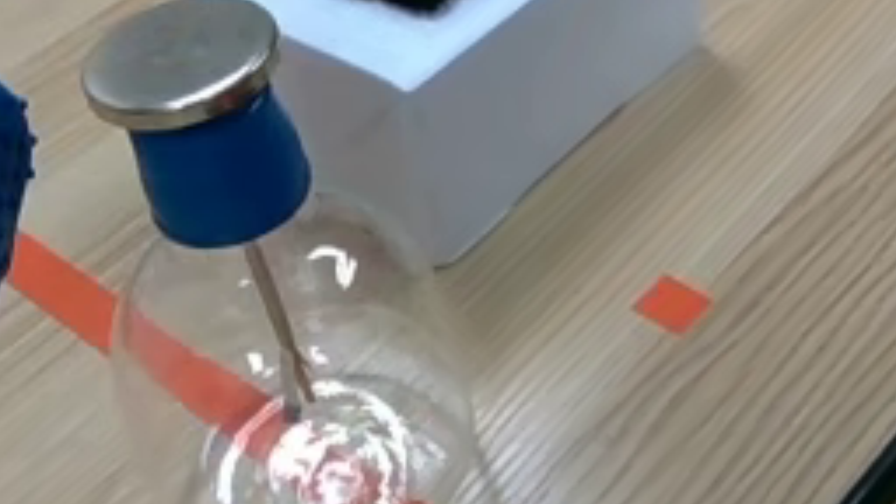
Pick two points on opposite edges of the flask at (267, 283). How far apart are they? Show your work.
Physical span ≈ 7.6 cm
Edge pixels: (114, 335), (392, 242)
Span in the image = sqrt((392 - 114)^2 + (335 - 242)^2) = 293 px
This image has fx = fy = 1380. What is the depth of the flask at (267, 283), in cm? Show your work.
Distance = focal length * physical span / span in the image = 1380 * 7.6 / 293 = 35.8 cm
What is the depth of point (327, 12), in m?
0.468
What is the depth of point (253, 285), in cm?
33.9
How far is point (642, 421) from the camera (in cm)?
41.4
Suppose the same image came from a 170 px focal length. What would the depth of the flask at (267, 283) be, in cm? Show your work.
Distance = focal length * physical span / span in the image = 170 * 7.6 / 293 = 4.4 cm
